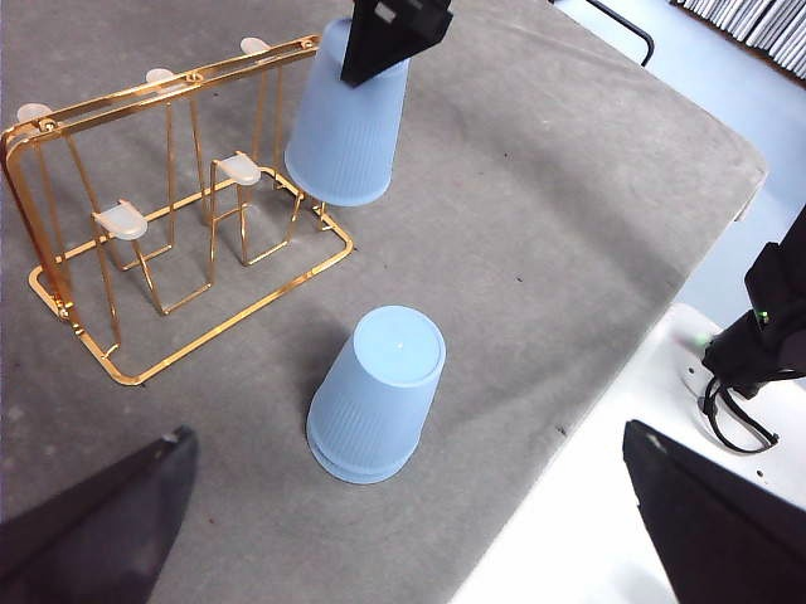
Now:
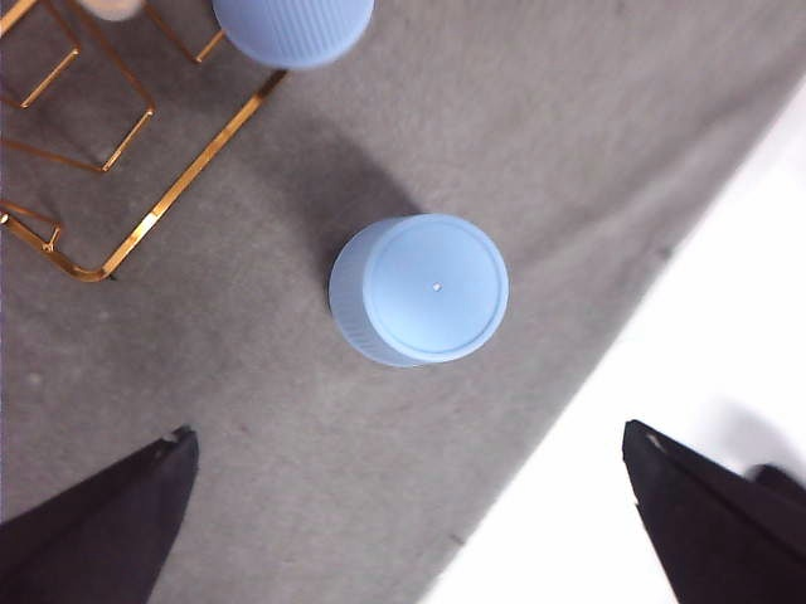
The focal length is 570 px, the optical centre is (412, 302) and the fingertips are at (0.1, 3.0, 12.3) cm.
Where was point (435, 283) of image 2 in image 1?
[396, 344]
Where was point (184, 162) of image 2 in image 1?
[221, 319]
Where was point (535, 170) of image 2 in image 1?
[466, 361]
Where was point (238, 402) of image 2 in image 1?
[213, 496]
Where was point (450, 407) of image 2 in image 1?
[392, 528]
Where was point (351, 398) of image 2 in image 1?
[310, 507]
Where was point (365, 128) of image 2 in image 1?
[351, 318]
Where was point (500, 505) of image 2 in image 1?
out of view
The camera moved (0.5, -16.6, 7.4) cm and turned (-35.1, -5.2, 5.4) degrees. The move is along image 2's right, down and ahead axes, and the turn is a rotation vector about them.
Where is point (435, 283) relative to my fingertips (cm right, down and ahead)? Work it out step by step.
Same point in image 1: (396, 344)
Lens distortion: small
Corrected for the turn = (396, 344) rotated by (35.1, 5.2, -5.4) degrees = (437, -40)
Parallax in y = -40 - 283 = -323 px
Pixels from centre = -40 - 302 = -342 px
Depth = (focal length × move down - pixels from centre × move ahead) / parallax = (570 × (-16.6) - (-342) × 7.4) / (-323) = (-9462 - (-2530.8)) / (-323) = -6931.2 / (-323) = 21.5 cm
Right of the camera = (x - centre x) × depth / focal length = (435 - 412) × 21.5 / 570 = 0.9 cm
Down from the camera = (y - centre y) × depth / focal length = (283 - 302) × 21.5 / 570 = -0.7 cm
From the fingertips = (right, down, depth) - fingertips = (0.9, -0.7, 21.5) - (0.1, 3.0, 12.3) = (0.8, -3.7, 9.2) cm
Would the fingertips close on that exact spot? no
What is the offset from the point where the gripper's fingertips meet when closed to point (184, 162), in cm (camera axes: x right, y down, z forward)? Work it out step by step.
Same point in image 1: (221, 319)
Lens distortion: small
Corrected for the turn = (221, 319) rotated by (35.1, 5.2, -5.4) degrees = (234, -47)
Parallax in y = -47 - 162 = -209 px
Pixels from centre = -47 - 302 = -349 px
Depth = (focal length × move down - pixels from centre × move ahead) / parallax = (570 × (-16.6) - (-349) × 7.4) / (-209) = (-9462 - (-2582.6)) / (-209) = -6879.4 / (-209) = 32.9 cm
Right of the camera = (x - centre x) × depth / focal length = (184 - 412) × 32.9 / 570 = -13.2 cm
Down from the camera = (y - centre y) × depth / focal length = (162 - 302) × 32.9 / 570 = -8.1 cm
From the fingertips = (right, down, depth) - fingertips = (-13.2, -8.1, 32.9) - (0.1, 3.0, 12.3) = (-13.3, -11.1, 20.6) cm
Would the fingertips close on that exact spot? no
